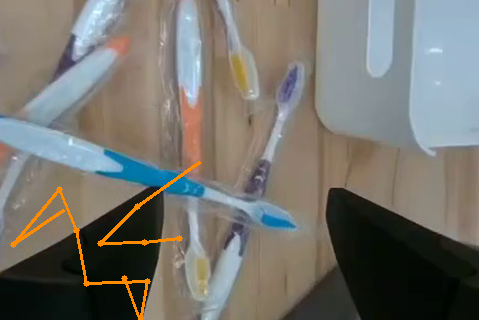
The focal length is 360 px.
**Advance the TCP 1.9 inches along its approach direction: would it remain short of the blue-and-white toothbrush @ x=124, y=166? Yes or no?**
yes

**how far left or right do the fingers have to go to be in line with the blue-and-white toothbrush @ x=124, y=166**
left: 2 inches

